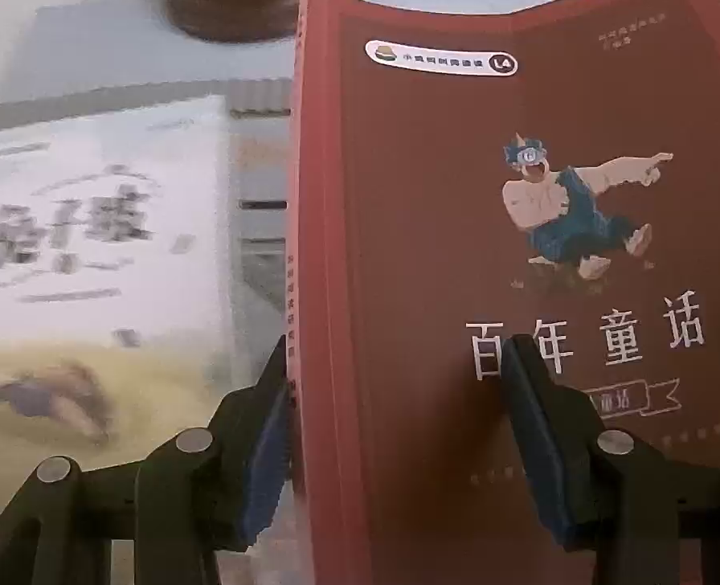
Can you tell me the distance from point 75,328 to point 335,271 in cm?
12.5

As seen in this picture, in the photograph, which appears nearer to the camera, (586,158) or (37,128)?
(586,158)

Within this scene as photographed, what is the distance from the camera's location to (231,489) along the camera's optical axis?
0.256 ft

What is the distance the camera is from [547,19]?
0.542ft

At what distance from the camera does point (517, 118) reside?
163 millimetres

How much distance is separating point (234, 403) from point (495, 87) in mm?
141

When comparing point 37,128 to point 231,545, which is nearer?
point 231,545

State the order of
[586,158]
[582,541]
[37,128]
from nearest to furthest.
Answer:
1. [582,541]
2. [586,158]
3. [37,128]

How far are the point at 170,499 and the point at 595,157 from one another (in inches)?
6.06

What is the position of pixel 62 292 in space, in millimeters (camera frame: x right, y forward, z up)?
(-129, 187, -4)

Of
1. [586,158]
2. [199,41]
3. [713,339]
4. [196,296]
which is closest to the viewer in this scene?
[713,339]

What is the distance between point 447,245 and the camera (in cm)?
14.3

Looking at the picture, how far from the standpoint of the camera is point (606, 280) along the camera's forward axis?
137 millimetres

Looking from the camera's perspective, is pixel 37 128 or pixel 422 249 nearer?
pixel 422 249

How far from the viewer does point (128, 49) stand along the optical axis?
0.279 metres

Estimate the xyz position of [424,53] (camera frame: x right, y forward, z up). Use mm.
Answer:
(23, 165, 87)

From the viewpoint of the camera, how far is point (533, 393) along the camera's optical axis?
0.096 metres

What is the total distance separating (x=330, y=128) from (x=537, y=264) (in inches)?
3.04

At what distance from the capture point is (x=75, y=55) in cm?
27.6

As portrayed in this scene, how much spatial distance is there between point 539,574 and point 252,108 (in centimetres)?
26.4

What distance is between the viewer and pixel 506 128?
162 mm

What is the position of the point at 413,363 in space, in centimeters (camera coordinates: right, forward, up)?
(1.4, 12.7, -1.9)

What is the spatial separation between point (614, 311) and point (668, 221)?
0.109 ft
